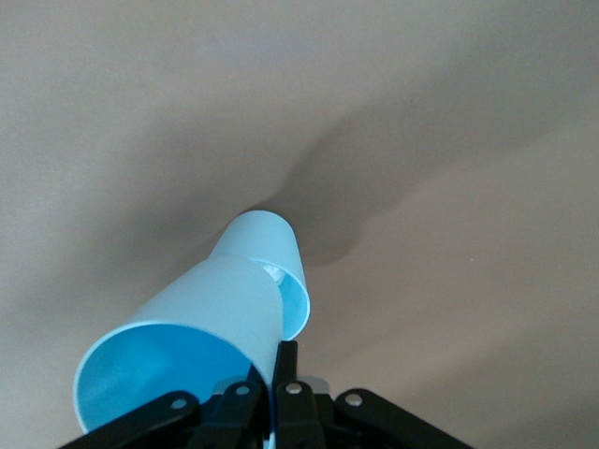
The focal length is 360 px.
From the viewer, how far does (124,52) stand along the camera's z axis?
225 millimetres

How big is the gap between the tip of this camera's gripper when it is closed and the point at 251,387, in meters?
0.05

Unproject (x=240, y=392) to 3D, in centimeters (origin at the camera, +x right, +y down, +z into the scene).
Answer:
(-2.0, 5.3, 11.5)

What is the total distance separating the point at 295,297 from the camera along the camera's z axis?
0.764ft

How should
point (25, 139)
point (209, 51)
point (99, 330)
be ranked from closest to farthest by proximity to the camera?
1. point (209, 51)
2. point (25, 139)
3. point (99, 330)

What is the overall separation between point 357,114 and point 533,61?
11.5cm

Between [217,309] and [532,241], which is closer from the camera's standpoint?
[217,309]

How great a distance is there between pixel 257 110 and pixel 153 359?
6.47 inches

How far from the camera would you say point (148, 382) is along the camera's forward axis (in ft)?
0.56

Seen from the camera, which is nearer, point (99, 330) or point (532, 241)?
point (532, 241)

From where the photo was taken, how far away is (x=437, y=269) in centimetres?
31.1

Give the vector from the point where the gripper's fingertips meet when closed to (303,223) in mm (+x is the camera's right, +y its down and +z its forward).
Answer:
(12, -62, 123)

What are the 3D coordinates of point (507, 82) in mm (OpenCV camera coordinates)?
(135, -94, 235)

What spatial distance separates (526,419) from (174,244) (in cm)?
44.1

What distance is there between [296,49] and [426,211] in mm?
153

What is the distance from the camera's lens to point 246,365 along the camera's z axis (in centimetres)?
19.1

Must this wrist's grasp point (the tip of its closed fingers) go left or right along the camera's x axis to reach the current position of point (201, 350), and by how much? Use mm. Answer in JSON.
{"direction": "left", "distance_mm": 44}

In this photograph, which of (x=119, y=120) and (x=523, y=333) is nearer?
(x=119, y=120)

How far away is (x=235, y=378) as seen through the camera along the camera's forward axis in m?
0.18

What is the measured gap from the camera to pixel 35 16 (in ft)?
0.70

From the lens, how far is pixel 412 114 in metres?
0.25

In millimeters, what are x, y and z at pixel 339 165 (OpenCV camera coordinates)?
(27, -44, 264)

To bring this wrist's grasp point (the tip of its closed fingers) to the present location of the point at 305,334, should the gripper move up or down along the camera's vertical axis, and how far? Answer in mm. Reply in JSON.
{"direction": "down", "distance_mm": 44}

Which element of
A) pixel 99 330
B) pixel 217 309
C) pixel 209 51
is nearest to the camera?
pixel 217 309

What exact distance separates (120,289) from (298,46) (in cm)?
24.4

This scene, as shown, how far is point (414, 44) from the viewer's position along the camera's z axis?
224 mm

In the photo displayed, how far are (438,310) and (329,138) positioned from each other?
0.19 metres
